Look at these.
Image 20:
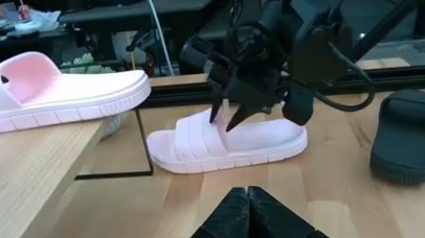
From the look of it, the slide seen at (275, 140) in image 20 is 500 millimeters from the camera.
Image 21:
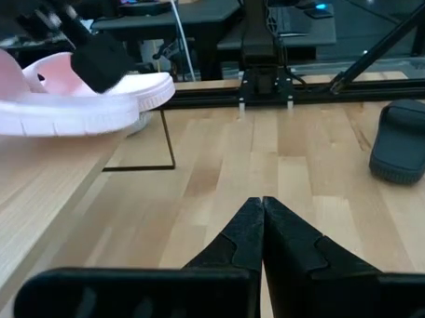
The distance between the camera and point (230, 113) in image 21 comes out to 664 millimeters.
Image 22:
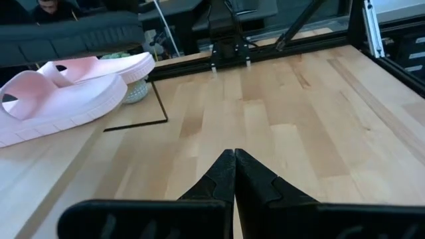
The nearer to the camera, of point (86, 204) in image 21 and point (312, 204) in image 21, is point (312, 204) in image 21.
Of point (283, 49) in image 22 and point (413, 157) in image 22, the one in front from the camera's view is point (413, 157) in image 22.
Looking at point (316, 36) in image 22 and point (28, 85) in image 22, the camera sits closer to point (28, 85) in image 22.
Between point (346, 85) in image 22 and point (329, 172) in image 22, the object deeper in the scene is point (346, 85) in image 22.
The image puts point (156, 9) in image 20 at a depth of 969 millimeters.
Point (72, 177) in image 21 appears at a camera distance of 267 millimeters.
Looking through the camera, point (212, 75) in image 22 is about 644 millimeters away.
